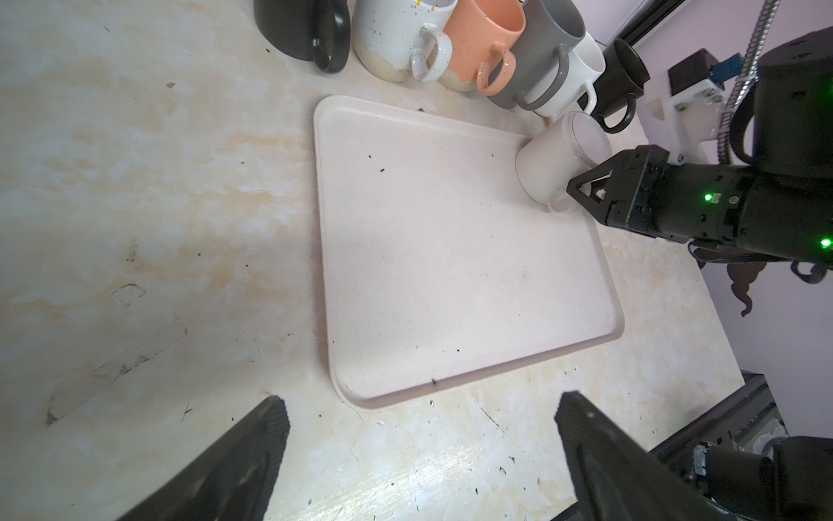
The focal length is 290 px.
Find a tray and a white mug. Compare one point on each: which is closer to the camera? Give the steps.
Tray: at (470, 283), depth ≈ 30.4 cm
White mug: at (397, 28), depth ≈ 27.5 cm
Compare the depths: 27.5 < 30.4
Closer: white mug
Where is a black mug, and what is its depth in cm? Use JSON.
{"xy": [305, 28], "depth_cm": 26.5}
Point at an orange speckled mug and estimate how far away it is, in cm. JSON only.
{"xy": [487, 24], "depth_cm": 30.3}
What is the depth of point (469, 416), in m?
0.263
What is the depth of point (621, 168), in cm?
26.7
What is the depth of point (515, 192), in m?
0.378
